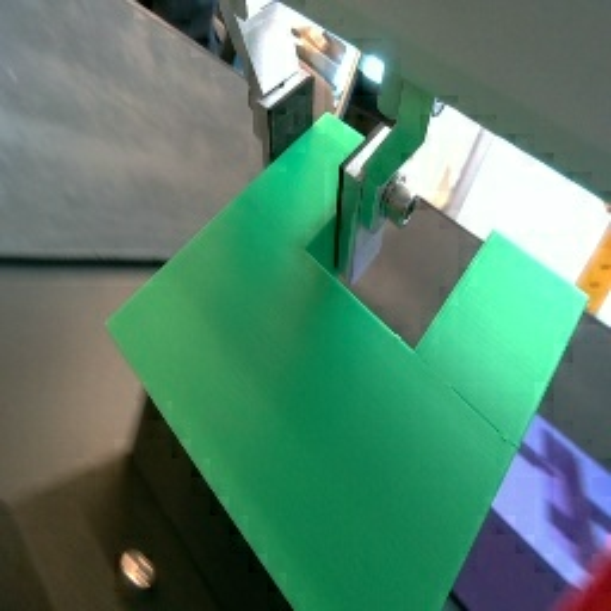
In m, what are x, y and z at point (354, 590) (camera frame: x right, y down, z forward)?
(0.012, 0.045, 0.078)

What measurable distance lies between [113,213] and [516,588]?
344 mm

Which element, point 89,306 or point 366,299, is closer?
point 89,306

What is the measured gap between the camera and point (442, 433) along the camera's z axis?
90mm

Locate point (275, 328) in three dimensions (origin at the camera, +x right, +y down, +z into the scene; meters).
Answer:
(-0.006, 0.005, 0.105)

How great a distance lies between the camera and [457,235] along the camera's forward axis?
514 millimetres

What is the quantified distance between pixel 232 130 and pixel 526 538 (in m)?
0.43

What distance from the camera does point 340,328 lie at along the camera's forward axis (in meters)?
0.10

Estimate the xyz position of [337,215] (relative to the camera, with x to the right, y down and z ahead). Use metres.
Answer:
(0.012, -0.021, 0.120)

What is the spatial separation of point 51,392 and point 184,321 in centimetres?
13.3

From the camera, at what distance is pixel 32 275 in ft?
0.83

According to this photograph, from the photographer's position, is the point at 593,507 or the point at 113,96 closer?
the point at 593,507

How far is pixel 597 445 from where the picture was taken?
42.9cm

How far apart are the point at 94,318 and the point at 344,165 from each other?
0.21 metres

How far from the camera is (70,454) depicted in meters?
0.17

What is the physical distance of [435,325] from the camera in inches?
4.04

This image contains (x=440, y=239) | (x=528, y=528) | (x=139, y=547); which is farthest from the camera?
(x=440, y=239)

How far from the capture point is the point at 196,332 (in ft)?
0.34

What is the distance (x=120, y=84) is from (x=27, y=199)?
130 mm

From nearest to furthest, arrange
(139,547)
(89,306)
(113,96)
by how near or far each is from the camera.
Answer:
(139,547) → (89,306) → (113,96)

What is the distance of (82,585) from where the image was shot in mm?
133

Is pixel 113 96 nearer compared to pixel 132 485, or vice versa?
pixel 132 485

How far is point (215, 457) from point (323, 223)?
0.06m
